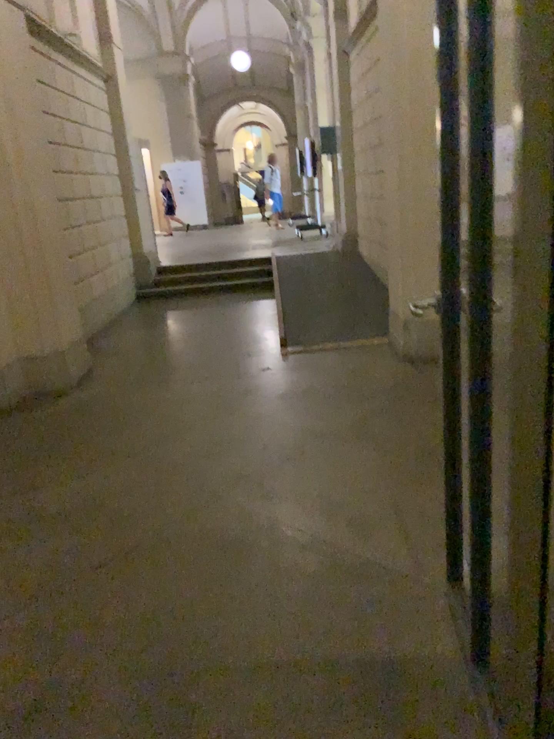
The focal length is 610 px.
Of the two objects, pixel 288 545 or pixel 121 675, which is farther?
pixel 288 545

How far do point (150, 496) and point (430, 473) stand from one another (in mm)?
1380

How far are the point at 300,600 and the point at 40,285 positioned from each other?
362 centimetres

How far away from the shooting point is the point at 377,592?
217cm

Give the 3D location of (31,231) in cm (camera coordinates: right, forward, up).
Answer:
(-184, 462, 98)

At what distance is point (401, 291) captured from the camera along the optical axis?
15.8 feet

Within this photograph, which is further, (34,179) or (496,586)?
(34,179)

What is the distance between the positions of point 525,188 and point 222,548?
1.96 meters

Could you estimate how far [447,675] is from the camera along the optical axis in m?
1.75

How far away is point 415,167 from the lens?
4.41 metres

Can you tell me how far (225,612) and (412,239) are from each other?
3.24 m

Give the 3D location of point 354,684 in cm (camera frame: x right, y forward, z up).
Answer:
(23, 178, -94)

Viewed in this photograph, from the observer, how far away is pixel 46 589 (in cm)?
238

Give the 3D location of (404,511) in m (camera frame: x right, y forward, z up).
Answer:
(0.56, 2.68, -0.65)

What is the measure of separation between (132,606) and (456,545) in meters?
1.17

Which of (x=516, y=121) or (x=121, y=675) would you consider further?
(x=121, y=675)

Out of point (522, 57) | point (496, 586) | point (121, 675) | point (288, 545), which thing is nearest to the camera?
point (522, 57)

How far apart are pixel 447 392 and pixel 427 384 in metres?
2.34

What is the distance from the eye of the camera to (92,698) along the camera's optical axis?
5.98 ft

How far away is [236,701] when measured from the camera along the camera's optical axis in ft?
5.84

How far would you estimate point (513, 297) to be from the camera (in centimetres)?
109

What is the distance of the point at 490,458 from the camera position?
1.20 meters

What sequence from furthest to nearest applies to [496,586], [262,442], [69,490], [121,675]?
[262,442] > [69,490] > [121,675] > [496,586]
